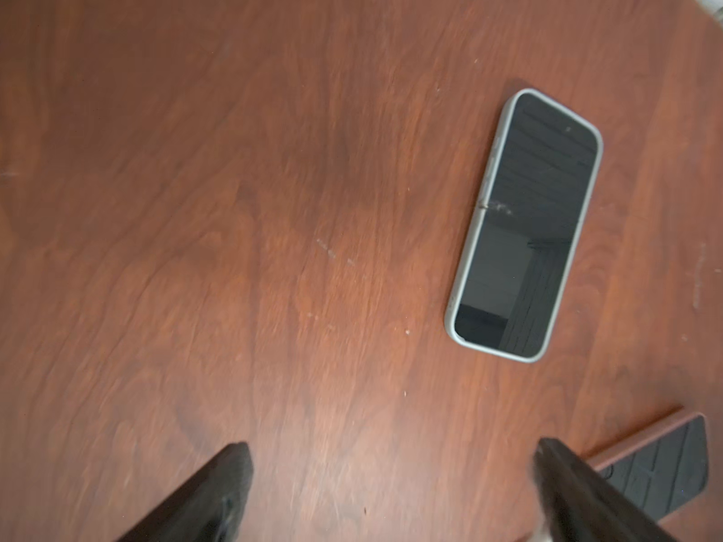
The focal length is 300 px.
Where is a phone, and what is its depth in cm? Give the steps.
Pixel: (548, 147)
Edge pixels: (490, 353), (559, 104)
Apparent span = sqrt((559 - 490)^2 + (353 - 104)^2) = 258 px
Physical span ≈ 15.8 cm
Depth = focal length * physical span / apparent span = 300 * 15.8 / 258 = 18.4 cm
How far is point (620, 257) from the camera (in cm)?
23.6
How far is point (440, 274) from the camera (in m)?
0.190
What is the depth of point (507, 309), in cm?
19.6
